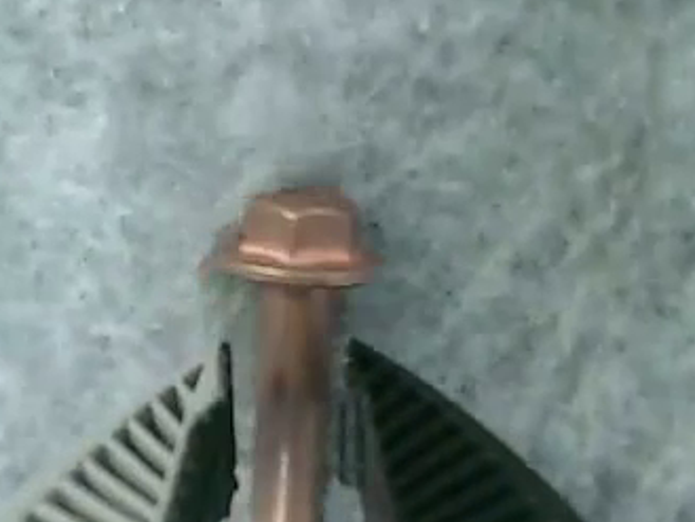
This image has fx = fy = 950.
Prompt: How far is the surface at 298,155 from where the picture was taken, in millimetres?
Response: 127

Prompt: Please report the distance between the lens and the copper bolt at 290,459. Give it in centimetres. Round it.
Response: 12

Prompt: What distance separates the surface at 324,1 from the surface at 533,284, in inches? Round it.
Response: 2

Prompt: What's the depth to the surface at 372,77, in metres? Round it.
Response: 0.13

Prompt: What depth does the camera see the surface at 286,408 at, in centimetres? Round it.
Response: 12

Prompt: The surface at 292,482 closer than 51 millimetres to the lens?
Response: Nope

